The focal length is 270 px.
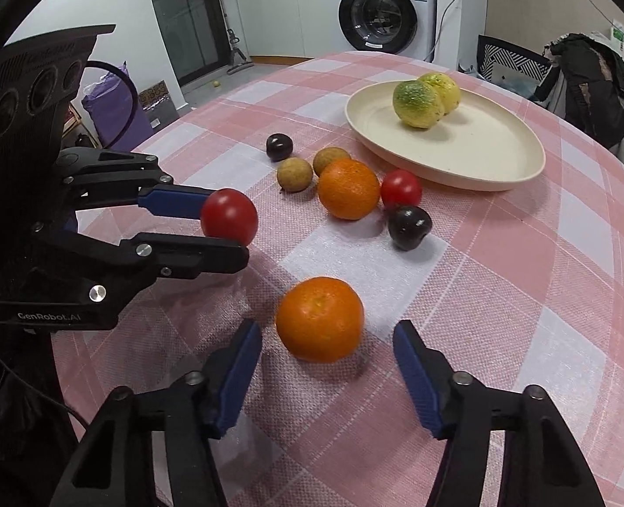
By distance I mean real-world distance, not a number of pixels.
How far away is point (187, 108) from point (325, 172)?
178.7cm

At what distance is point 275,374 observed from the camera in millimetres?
127

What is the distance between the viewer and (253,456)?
102 millimetres

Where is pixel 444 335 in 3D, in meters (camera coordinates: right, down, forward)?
(0.070, 0.043, 0.126)

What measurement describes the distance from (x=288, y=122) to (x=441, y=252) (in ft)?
0.716

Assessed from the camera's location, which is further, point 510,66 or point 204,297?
point 510,66

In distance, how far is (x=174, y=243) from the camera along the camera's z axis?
10.4cm

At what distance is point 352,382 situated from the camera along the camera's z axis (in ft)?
0.392

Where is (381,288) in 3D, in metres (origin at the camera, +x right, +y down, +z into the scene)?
(0.039, 0.019, 0.147)

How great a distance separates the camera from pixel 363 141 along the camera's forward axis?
200 millimetres

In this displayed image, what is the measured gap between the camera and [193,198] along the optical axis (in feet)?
0.439

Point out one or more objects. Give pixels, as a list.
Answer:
- washing machine (386, 12)

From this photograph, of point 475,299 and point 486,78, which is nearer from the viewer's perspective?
point 475,299

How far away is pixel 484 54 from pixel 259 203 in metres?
1.931

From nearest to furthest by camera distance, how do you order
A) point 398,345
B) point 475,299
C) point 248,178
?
point 398,345 → point 475,299 → point 248,178

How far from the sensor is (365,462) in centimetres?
9.5

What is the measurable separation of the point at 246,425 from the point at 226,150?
0.250 meters

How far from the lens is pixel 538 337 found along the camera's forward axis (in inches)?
4.36
